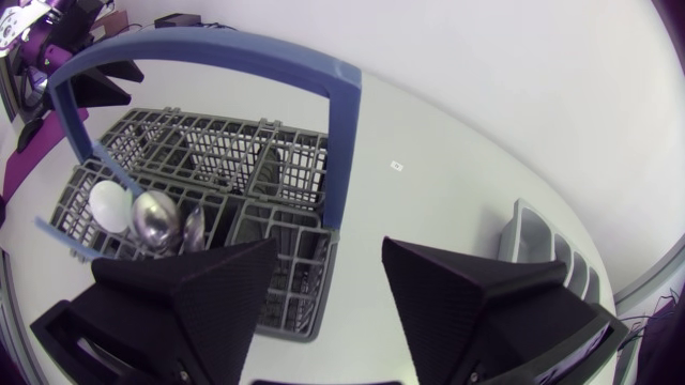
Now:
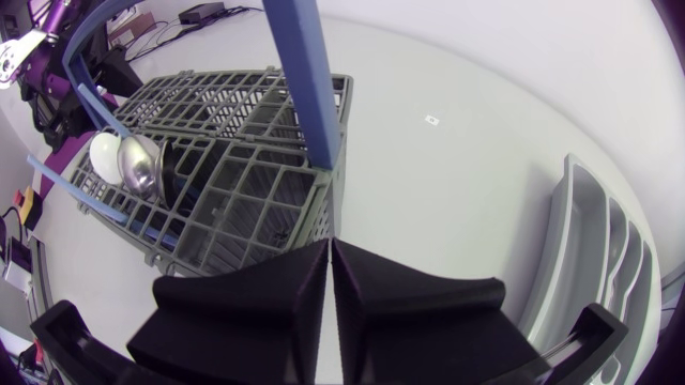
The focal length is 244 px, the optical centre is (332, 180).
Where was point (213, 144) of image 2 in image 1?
[226, 201]
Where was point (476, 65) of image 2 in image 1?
[438, 110]
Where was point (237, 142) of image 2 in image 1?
[251, 201]
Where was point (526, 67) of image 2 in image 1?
[484, 114]
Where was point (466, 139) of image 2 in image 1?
[425, 184]
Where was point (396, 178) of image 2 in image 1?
[365, 220]
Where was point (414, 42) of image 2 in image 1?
[382, 84]
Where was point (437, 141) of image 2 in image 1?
[400, 186]
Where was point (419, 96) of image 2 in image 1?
[385, 142]
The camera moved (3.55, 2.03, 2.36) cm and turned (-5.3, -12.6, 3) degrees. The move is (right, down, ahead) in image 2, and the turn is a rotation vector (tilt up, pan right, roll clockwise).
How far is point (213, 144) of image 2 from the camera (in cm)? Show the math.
In image 1: (226, 201)
Lens distortion: too large to triangulate
Depth ≈ 12.2 cm
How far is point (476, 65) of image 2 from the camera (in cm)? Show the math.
In image 1: (438, 110)
Lens distortion: too large to triangulate
Depth ≈ 40.7 cm
